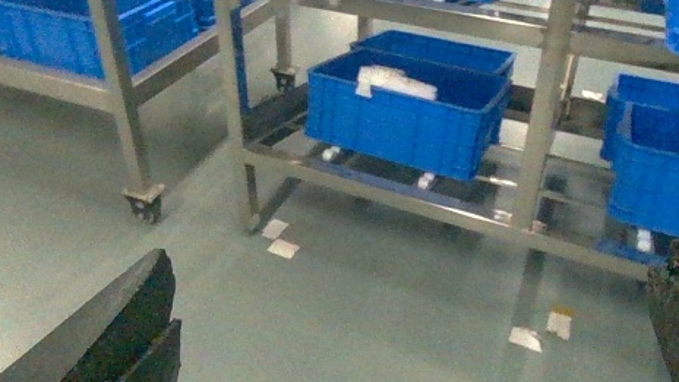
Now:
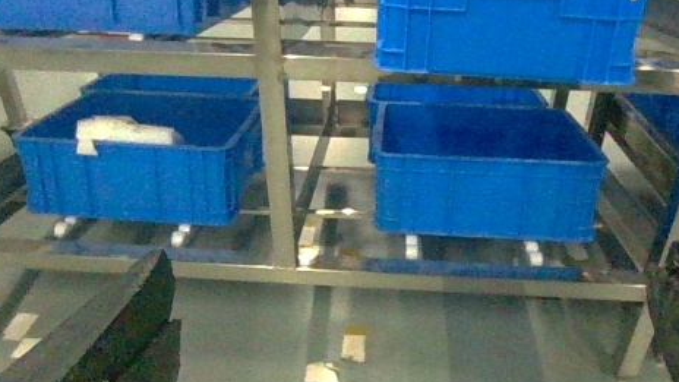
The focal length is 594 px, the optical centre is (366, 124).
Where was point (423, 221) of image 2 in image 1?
[660, 219]
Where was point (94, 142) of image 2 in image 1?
[371, 87]
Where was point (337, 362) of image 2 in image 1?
[541, 332]
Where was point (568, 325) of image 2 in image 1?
out of view
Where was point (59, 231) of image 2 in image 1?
[326, 156]
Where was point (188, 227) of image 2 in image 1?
[432, 175]
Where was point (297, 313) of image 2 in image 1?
[507, 278]
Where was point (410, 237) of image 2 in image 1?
[643, 231]
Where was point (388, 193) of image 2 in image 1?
[629, 184]
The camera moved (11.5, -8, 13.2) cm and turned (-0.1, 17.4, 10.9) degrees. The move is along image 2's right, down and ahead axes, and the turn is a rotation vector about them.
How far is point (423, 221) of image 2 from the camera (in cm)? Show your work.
Match in image 1: (660, 219)
Lens distortion: small
With the camera's turn undone = (660, 219) rotated by (0.1, -17.4, -10.9) degrees = (471, 173)
Shift in x = 471 − 423 = 48 px
Pixels from centre = 471 − 366 = 105 px
Depth = (focal length × move right − pixels from centre × move ahead) / shift = (594 × 11.5 − 105 × 13.2) / 48 = (6831 − 1386) / 48 = 5445 / 48 = 113.4 cm
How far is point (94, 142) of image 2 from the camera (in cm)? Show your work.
Match in image 1: (371, 87)
Lens distortion: small
With the camera's turn undone = (371, 87) rotated by (0.1, -17.4, -10.9) degrees = (179, 102)
Shift in x = 179 − 94 = 85 px
Pixels from centre = 179 − 366 = -187 px
Depth = (focal length × move right − pixels from centre × move ahead) / shift = (594 × 11.5 − (-187) × 13.2) / 85 = (6831 − (-2468.4)) / 85 = 9299.4 / 85 = 109.4 cm
